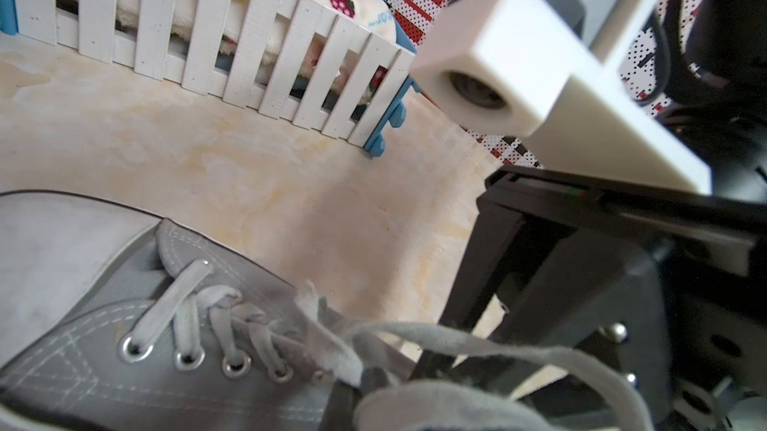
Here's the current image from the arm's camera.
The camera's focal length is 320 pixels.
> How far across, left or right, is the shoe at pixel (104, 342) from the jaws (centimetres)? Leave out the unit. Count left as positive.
8.0
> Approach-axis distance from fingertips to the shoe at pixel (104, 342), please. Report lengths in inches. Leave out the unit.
0.4
